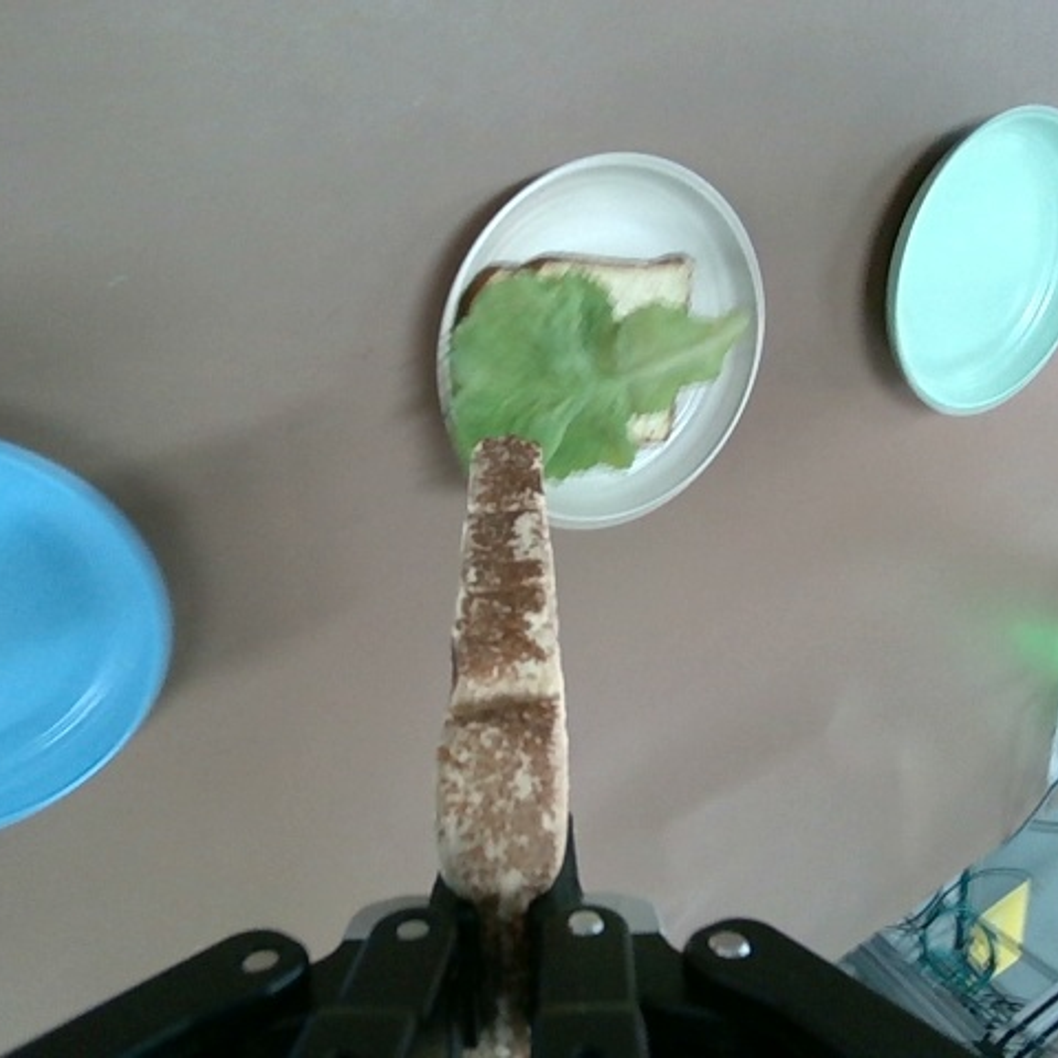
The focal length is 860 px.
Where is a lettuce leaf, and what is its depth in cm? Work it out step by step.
Position in the image: (576, 375)
Edges: (569, 478), (607, 288)
Size in pixels = √((607 − 569)² + (478 − 288)²) = 194 px
Real size ≈ 10.4 cm
Depth = focal length × real size ÷ size in pixels = 860 × 10.4 ÷ 194 = 46.1 cm
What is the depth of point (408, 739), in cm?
52.4
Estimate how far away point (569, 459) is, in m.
0.471
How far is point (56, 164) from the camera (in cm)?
33.7
